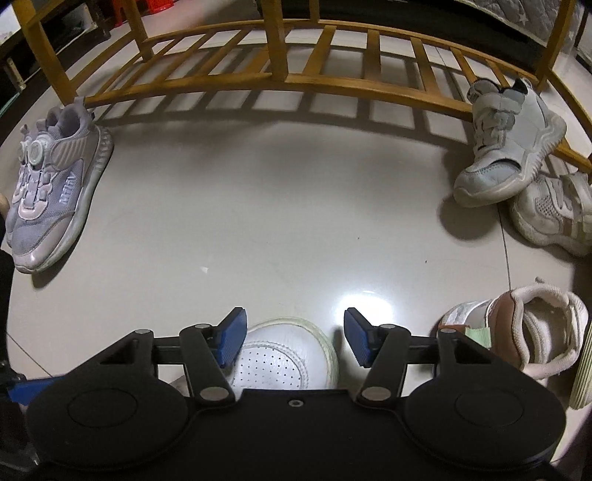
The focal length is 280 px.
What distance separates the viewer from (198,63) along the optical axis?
386 millimetres

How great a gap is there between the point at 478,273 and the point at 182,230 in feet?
0.847

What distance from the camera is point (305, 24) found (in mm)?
338

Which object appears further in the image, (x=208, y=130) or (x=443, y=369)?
(x=208, y=130)

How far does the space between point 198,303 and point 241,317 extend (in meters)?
0.087

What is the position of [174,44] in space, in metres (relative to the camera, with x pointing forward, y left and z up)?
(0.354, 0.214, 0.356)

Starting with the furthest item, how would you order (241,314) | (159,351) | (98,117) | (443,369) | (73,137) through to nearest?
(98,117) → (73,137) → (241,314) → (159,351) → (443,369)

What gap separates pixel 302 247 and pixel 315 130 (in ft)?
0.452

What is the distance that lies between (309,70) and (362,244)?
0.201 m

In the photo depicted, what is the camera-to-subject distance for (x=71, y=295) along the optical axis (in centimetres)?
20.8

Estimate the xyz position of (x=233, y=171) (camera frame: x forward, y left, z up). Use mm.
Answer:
(256, 61, 73)

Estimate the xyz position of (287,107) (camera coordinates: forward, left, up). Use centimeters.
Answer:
(29.6, 1.1, 16.4)

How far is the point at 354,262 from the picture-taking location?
207 millimetres

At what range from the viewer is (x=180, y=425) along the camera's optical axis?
0.043 metres

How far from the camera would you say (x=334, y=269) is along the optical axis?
0.674 ft

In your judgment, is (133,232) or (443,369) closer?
(443,369)

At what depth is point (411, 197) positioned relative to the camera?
0.754 feet

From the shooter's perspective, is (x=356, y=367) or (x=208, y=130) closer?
(x=356, y=367)

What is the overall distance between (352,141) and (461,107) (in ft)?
0.406

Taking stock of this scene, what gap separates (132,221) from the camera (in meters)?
0.240

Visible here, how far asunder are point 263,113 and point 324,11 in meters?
0.352

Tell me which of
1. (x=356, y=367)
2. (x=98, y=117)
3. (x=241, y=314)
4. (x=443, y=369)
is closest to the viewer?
(x=443, y=369)

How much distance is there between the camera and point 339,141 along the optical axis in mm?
264
